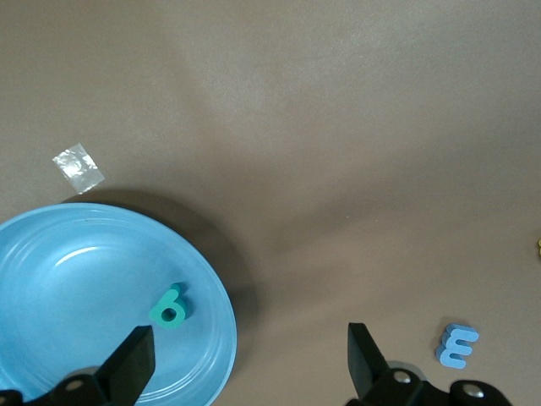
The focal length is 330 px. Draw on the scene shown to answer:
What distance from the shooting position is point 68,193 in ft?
0.76

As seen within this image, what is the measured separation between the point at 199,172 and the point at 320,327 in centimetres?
15.6

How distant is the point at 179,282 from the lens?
0.25 m

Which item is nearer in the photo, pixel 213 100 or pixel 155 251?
pixel 213 100

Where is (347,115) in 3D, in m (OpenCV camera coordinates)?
(0.050, -0.062, 0.223)

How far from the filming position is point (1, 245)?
8.74 inches

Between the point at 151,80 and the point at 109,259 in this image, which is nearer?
the point at 151,80

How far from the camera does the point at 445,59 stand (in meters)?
0.21

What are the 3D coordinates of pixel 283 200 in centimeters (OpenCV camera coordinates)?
(0.8, -0.5, 23.7)

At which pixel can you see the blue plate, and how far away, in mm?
(68, 278), 246 mm

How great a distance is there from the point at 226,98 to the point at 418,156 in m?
0.14

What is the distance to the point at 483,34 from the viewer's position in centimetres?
21.1

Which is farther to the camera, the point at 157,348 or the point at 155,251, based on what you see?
the point at 157,348

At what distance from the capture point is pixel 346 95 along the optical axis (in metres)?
0.22

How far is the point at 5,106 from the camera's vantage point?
0.22 m

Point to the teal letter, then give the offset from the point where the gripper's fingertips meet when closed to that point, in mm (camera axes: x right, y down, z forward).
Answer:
[168, 309], offset (-71, 17, 88)

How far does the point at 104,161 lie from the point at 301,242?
15.2 cm

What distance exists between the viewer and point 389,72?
21.6 centimetres
